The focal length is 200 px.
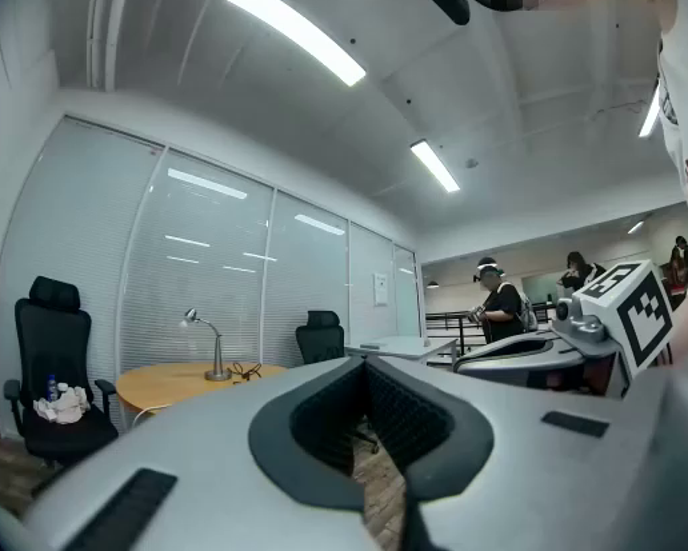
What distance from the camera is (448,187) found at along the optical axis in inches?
100.33

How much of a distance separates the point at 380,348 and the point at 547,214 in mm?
3585

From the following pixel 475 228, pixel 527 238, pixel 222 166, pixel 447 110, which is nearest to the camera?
pixel 222 166

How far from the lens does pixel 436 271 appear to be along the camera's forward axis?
5.284 meters

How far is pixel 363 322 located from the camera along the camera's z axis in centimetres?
257.7

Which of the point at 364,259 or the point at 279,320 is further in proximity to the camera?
the point at 364,259

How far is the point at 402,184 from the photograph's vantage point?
10.706ft

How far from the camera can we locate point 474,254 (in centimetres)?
331.9

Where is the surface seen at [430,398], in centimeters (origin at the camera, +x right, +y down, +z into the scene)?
(3.0, 4.5, 6.4)

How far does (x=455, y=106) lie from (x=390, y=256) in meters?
2.460

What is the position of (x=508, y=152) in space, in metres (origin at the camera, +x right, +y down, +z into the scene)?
(2.625, -1.955, 2.272)

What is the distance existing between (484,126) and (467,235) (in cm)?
198.8

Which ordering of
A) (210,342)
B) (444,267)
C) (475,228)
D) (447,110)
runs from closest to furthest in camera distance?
(210,342) → (447,110) → (475,228) → (444,267)

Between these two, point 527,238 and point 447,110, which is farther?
point 527,238

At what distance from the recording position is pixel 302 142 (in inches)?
90.74

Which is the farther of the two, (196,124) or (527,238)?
(527,238)

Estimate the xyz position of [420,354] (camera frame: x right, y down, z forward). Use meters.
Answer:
(0.636, 0.676, 1.577)

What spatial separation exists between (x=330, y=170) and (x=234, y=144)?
4.331 feet

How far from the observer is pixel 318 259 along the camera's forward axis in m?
2.232

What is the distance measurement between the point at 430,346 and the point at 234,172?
2535 mm

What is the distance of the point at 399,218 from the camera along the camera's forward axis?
3.784 meters

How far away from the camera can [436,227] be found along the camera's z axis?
392.1 cm

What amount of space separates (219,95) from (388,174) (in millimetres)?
2763
